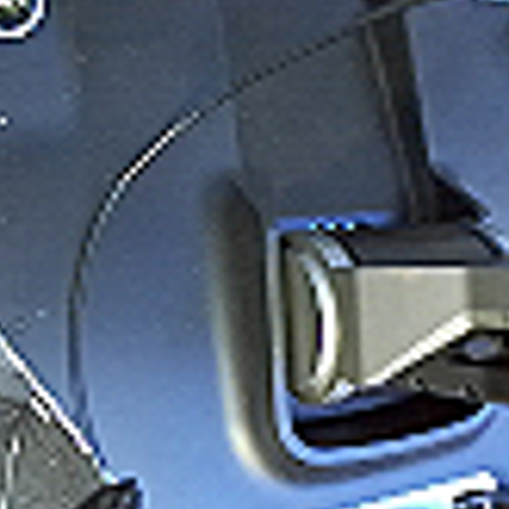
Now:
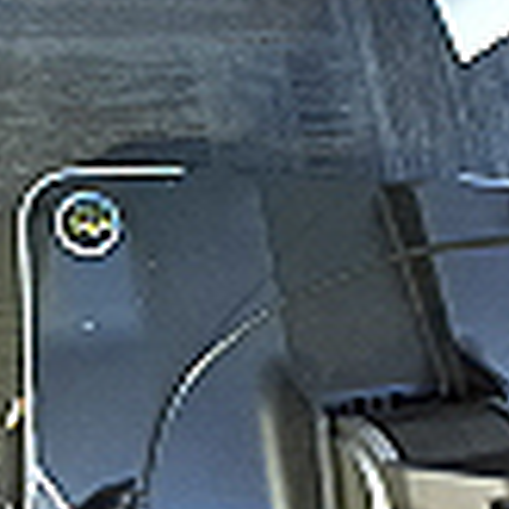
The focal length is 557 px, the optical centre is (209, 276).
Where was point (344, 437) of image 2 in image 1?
[294, 250]
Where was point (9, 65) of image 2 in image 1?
out of view
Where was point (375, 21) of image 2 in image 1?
out of view
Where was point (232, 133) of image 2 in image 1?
out of view
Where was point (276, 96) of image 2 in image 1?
out of view
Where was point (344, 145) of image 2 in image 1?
out of view
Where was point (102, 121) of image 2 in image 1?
out of view
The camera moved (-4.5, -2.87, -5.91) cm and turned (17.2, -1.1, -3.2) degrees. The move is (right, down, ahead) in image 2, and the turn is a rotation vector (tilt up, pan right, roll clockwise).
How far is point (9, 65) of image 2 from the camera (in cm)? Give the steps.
Match in image 1: out of view, so can't triangulate
Estimated depth ≈ 79.4 cm
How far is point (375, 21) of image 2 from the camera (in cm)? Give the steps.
Match in image 1: out of view, so can't triangulate
Estimated depth ≈ 107.4 cm
